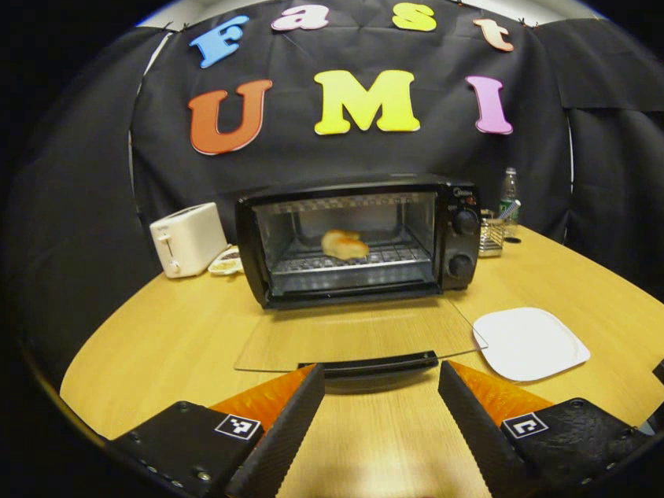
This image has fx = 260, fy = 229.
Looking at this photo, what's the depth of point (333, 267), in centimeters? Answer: around 36.8 cm
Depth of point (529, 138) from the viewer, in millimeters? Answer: around 639 mm
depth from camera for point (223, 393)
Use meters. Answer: around 0.211 m
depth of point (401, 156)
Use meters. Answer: around 0.729 m
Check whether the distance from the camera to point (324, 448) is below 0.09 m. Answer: no
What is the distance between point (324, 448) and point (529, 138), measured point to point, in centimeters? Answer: around 110.5 cm
